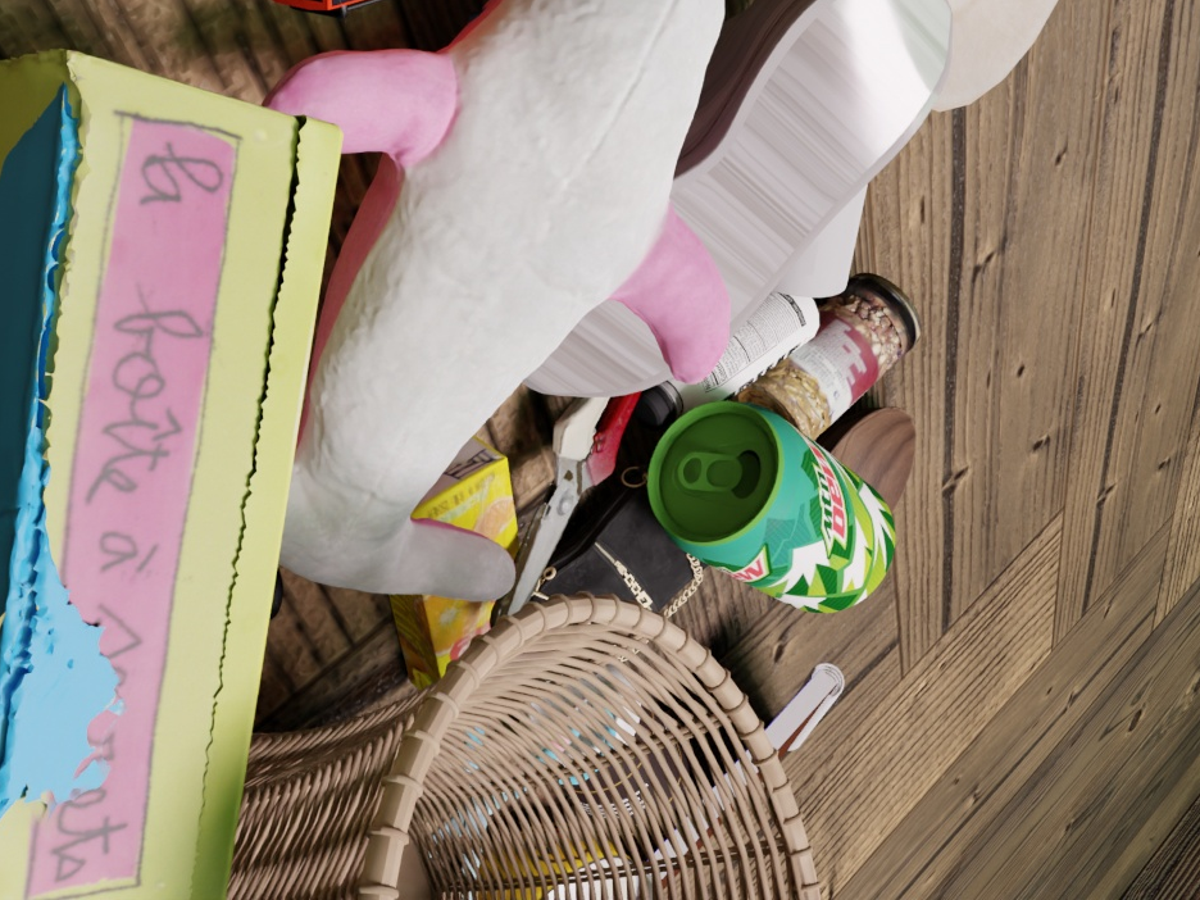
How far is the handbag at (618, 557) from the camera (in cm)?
63.8
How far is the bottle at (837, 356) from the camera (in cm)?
68.1
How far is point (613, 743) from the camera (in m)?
0.66
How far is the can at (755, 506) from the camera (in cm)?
62.3
